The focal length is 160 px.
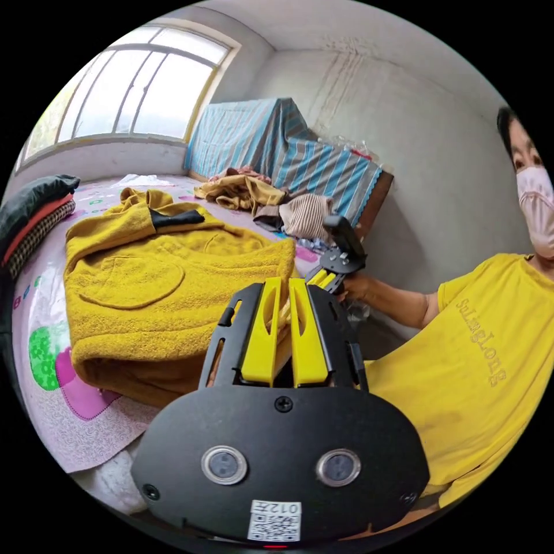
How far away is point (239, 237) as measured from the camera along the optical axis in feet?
1.884

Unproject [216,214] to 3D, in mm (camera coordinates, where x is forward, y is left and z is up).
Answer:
(797, 343, 357)

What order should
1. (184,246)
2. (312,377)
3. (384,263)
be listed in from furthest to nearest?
(384,263)
(184,246)
(312,377)

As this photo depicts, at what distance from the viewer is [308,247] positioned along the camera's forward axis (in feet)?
2.505

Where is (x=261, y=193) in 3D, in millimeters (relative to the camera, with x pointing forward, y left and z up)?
(949, 119, 563)

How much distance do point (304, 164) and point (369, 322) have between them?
185.9cm

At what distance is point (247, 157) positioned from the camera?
121.3 centimetres

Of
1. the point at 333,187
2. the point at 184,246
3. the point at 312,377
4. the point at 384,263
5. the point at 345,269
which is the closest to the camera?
the point at 312,377

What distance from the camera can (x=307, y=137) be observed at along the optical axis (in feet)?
3.716

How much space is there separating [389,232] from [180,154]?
2.807 meters

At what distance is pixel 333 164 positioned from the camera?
1018 mm

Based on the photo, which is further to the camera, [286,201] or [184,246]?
[286,201]

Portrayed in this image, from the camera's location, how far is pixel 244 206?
987 mm

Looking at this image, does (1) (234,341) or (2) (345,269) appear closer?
(1) (234,341)

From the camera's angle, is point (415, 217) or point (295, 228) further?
point (415, 217)

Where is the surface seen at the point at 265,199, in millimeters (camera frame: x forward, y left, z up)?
(948, 88, 511)

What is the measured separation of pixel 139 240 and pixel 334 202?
1233 millimetres

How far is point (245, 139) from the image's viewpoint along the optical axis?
45.37 inches

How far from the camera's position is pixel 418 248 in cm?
136.0

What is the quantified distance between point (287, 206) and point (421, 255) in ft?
5.237

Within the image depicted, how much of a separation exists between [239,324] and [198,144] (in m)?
2.457

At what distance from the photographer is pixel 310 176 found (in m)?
1.137

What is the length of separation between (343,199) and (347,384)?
1.308 meters
